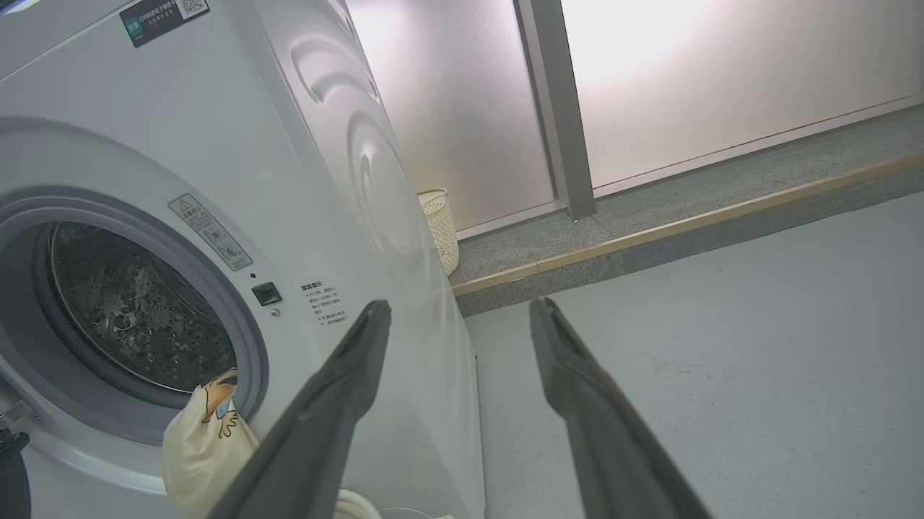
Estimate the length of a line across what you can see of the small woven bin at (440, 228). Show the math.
Real size ≈ 27.0 cm
Edges: (431, 190), (452, 272)
Size in pixels = √((452 − 431)² + (272 − 190)²) = 85 px
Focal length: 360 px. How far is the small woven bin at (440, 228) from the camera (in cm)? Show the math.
Distance from the camera = focal length × real size / size in pixels = 360 × 27.0 / 85 = 114.4 cm
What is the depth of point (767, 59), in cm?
115.3
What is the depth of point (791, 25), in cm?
110.9
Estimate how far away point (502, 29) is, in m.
1.15
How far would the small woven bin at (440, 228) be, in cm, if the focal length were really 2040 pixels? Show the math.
Distance from the camera = focal length × real size / size in pixels = 2040 × 27.0 / 85 = 648.0 cm
